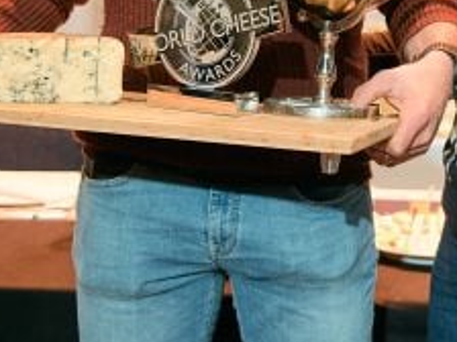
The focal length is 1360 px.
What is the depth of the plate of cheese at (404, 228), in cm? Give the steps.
Opposite edges: (421, 196), (421, 268)
Actual size ≈ 12.8 cm
Size in pixels = 268 - 196 = 72 px
Distance = focal length · actual size / size in pixels = 1360 · 12.8 / 72 = 241.8 cm
